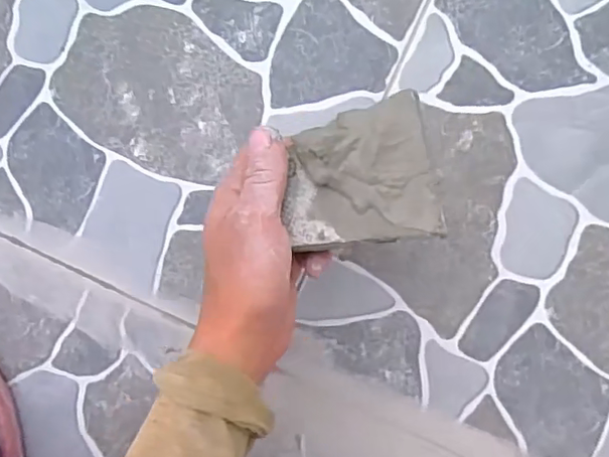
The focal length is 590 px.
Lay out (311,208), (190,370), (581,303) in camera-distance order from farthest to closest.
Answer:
(581,303) → (311,208) → (190,370)

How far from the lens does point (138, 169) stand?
0.440 metres

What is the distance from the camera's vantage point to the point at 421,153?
0.316m

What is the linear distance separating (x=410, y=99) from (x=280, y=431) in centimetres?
25.2

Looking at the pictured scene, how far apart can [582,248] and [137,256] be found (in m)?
0.317

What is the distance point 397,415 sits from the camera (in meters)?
0.424

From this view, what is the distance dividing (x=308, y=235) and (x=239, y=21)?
0.199 m

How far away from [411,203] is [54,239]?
0.282 meters

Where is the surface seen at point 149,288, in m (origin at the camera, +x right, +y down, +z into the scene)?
(-0.117, 0.045, 0.438)

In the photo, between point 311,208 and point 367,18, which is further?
point 367,18

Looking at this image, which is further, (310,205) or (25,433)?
(25,433)

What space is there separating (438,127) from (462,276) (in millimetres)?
107

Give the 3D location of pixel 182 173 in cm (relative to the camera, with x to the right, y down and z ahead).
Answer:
(-9.1, -4.1, 43.8)

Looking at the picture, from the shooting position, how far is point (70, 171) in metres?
0.444

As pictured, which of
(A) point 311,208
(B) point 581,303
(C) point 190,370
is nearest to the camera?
(C) point 190,370

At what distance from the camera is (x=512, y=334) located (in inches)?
16.53

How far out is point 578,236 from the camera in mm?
418

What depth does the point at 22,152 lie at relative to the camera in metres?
0.450

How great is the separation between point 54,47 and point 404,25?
269mm

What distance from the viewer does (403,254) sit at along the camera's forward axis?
421 mm

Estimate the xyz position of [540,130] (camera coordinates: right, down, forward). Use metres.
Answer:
(0.165, -0.069, 0.423)

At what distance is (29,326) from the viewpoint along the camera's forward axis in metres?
0.446

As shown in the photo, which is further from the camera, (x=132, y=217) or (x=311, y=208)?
(x=132, y=217)
